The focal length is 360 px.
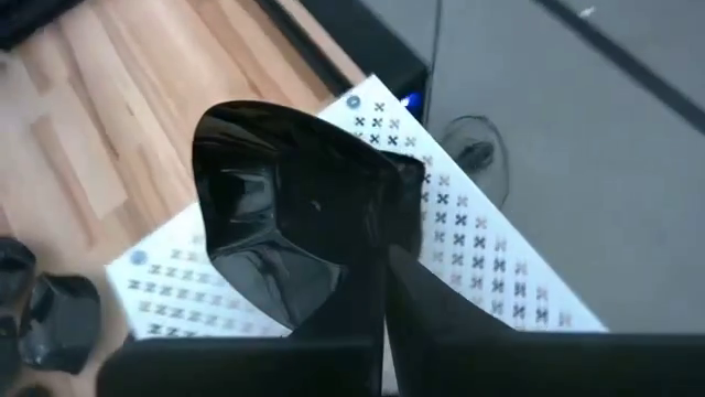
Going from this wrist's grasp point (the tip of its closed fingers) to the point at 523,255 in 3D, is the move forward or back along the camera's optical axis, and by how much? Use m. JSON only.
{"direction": "forward", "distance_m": 0.084}

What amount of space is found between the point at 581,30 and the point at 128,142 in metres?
1.479

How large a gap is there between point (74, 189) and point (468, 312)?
0.485 m

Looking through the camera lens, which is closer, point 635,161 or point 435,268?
point 435,268

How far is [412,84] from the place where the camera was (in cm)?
81.3

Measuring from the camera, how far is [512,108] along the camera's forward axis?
1.224 m

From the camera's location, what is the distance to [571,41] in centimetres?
125.9

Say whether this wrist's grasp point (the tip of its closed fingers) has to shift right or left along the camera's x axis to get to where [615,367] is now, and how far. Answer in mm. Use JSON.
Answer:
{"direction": "right", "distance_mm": 16}

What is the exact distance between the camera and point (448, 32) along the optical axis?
4.414ft

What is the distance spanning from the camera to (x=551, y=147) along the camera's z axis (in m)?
1.167

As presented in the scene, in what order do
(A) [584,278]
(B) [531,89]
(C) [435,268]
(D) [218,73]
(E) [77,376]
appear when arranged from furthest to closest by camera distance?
(B) [531,89] → (A) [584,278] → (D) [218,73] → (E) [77,376] → (C) [435,268]

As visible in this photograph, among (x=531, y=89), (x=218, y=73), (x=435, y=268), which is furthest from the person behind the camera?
(x=531, y=89)

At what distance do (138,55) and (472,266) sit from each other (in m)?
0.477

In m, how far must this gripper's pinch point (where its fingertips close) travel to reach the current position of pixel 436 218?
0.105

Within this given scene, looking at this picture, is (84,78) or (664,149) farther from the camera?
(664,149)

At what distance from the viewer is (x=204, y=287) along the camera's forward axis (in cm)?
21.4

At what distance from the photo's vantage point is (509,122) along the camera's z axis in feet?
3.978

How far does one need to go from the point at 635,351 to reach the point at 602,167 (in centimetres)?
133.9

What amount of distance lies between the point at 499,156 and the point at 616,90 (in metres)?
0.449

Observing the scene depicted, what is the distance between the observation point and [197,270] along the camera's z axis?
8.57 inches

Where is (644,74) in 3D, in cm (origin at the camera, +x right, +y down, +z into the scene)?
(98.6, -42.3, 118.5)

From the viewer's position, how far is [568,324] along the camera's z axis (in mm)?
181

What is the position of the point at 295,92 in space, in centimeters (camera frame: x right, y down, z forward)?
(-6.1, -12.3, 40.4)

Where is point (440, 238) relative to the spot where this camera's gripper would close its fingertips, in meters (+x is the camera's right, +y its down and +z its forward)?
(0.040, 0.003, 0.094)

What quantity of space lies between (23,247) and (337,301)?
0.459m

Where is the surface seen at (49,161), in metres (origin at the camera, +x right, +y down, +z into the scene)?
(-0.361, -0.048, 0.426)

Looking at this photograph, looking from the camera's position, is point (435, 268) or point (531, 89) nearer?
point (435, 268)
